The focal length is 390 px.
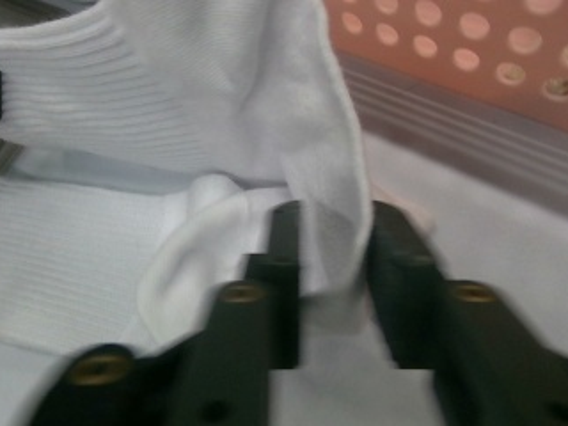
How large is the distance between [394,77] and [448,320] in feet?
0.399

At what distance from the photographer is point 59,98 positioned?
12.1cm

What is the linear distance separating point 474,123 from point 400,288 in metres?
0.099

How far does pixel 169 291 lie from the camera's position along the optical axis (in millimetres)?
133

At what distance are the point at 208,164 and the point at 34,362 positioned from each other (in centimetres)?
10.8

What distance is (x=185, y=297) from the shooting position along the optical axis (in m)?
0.132

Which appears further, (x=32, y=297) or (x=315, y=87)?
(x=32, y=297)

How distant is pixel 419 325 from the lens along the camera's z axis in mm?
74

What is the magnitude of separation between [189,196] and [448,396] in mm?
121

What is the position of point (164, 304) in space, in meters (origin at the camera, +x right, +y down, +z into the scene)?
(-0.040, 0.031, 0.131)

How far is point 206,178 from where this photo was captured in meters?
0.147

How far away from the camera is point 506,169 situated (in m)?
0.135

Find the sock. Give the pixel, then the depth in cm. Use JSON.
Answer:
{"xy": [194, 87], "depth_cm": 10.0}

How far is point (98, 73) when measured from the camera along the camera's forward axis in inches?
4.02

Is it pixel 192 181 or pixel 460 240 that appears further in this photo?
pixel 192 181

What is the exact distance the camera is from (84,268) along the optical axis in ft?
0.545

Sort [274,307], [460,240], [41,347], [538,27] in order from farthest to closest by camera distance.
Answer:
1. [41,347]
2. [460,240]
3. [538,27]
4. [274,307]

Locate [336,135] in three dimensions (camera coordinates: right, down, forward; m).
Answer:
(0.013, -0.018, 0.092)
